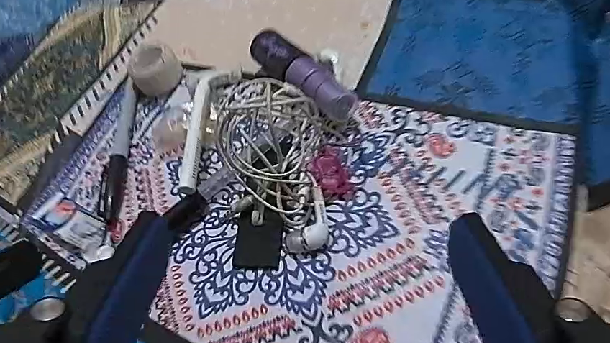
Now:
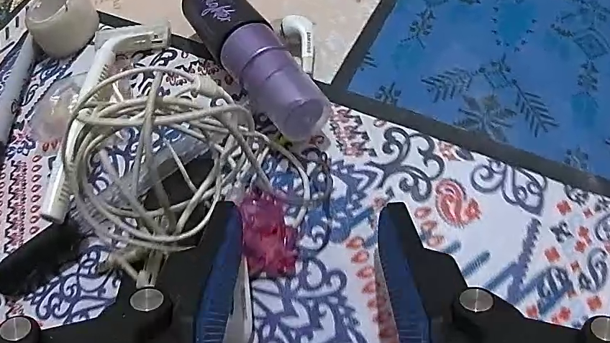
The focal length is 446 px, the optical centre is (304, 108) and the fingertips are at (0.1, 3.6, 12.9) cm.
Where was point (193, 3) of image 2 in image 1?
[259, 49]
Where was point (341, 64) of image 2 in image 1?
[360, 76]
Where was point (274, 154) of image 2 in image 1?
[326, 134]
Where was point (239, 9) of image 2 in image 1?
[291, 49]
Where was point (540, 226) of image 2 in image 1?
[495, 152]
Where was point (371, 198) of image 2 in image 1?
[388, 150]
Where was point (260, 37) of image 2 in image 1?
[308, 64]
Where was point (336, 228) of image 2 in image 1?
[370, 169]
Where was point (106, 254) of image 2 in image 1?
[224, 211]
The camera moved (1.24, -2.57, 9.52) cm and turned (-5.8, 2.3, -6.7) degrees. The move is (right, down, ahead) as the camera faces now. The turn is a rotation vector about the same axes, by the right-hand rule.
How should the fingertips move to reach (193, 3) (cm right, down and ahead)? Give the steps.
Same point in image 1: (259, 49)
Lens distortion: too large to triangulate
Estimated depth ~ 17.2 cm
Right of the camera ~ -4.5 cm
Down from the camera ~ -4.2 cm
Offset = (right, down, depth) - fingertips = (-4.5, -4.2, 17.2) - (0.1, 3.6, 12.9) = (-4.6, -7.8, 4.3) cm
Would closing now pinch that exact spot? no
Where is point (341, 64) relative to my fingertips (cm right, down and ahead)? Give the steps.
Same point in image 1: (360, 76)
Lens distortion: small
With the camera's turn undone = (360, 76) rotated by (5.8, -2.3, 6.7) degrees = (348, 36)
Shift in y = 36 - 64 = -28 px
Pixels from centre = 36 - 108 = -72 px
Depth = (focal length * move down - pixels from centre * move ahead) / shift = (446 * (-2.57) - (-72) * 9.52) / (-28) = (-1146.22 - (-685.44)) / (-28) = -460.78 / (-28) = 16.5 cm
Right of the camera = (x - centre x) * depth / focal length = (341 - 304) * 16.5 / 446 = 1.4 cm
Down from the camera = (y - centre y) * depth / focal length = (64 - 108) * 16.5 / 446 = -1.6 cm
Offset = (right, down, depth) - fingertips = (1.4, -1.6, 16.5) - (0.1, 3.6, 12.9) = (1.3, -5.2, 3.6) cm
Would closing now pinch that exact spot? no
